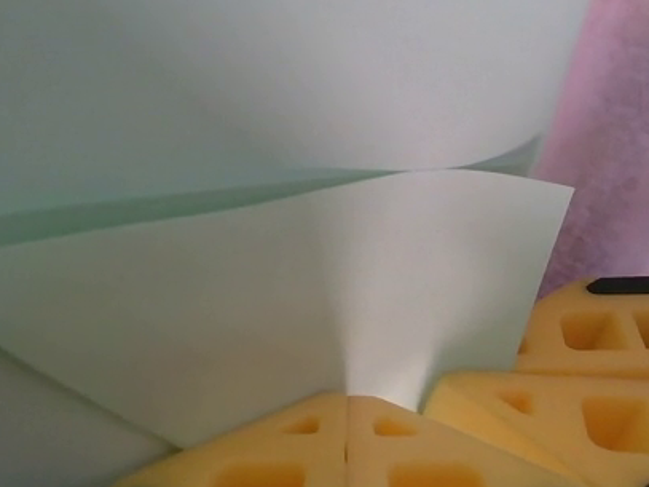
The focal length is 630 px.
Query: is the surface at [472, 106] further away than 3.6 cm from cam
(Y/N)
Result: Y.
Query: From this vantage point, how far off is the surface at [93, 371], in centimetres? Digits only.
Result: 6.3
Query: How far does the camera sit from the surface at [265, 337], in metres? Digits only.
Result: 0.078
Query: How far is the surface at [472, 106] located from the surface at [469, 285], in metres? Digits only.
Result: 0.027
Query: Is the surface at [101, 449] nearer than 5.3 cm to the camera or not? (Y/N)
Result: N.
